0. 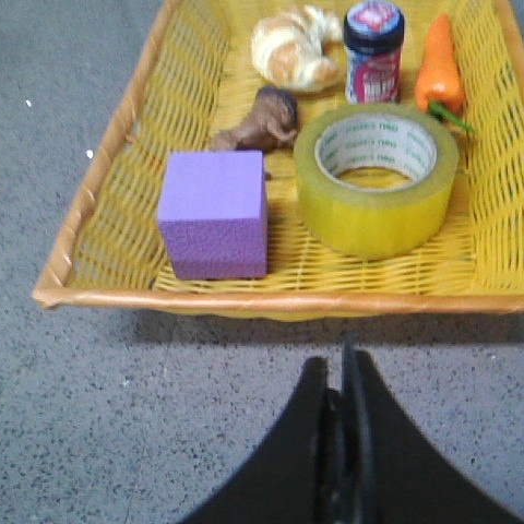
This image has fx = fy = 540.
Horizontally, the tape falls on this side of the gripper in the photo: right
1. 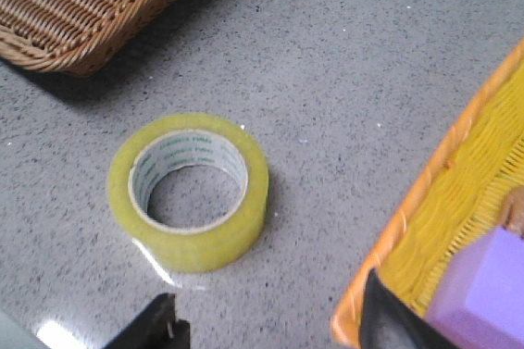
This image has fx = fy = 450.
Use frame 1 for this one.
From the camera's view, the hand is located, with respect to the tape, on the right.
